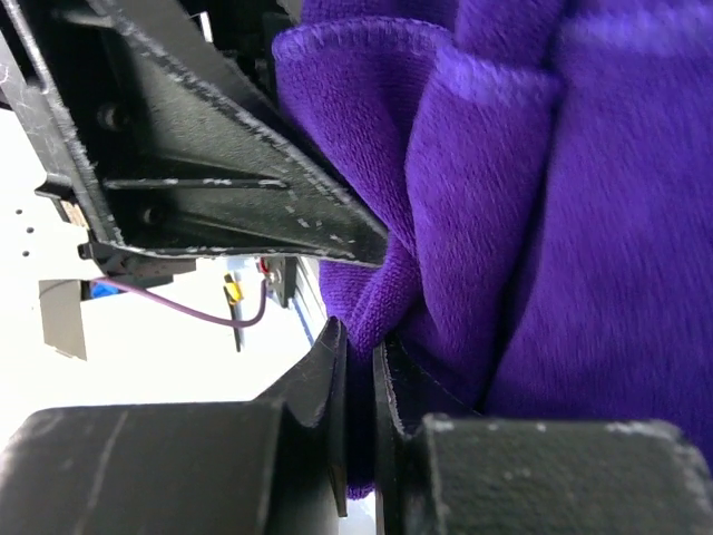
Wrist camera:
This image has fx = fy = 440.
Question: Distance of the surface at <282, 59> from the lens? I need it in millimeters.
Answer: 104 mm

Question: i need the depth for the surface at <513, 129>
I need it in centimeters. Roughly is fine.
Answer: 8 cm

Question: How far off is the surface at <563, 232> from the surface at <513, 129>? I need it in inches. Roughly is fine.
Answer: 1 in

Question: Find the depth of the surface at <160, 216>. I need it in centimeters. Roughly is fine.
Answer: 13 cm

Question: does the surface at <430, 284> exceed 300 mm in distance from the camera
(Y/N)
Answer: N

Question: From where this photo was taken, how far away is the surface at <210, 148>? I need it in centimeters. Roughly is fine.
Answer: 12 cm

